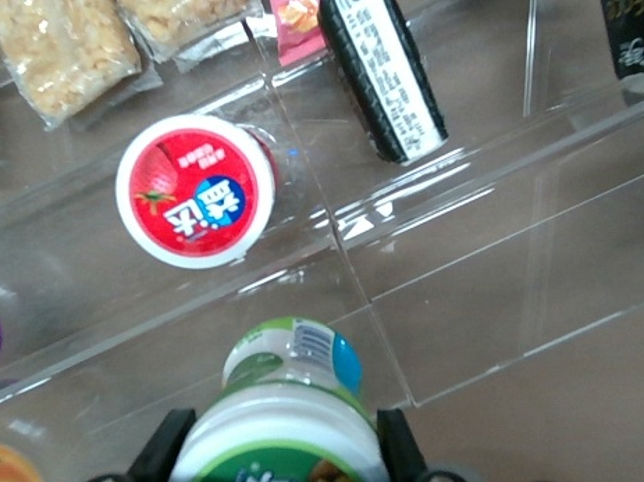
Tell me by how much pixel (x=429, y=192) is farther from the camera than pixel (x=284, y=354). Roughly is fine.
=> 19 cm
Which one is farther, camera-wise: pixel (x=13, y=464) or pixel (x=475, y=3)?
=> pixel (x=475, y=3)
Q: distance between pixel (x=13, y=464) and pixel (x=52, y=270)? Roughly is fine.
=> 17 cm
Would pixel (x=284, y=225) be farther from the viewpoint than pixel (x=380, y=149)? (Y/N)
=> Y
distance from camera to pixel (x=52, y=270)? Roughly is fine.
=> 36 cm
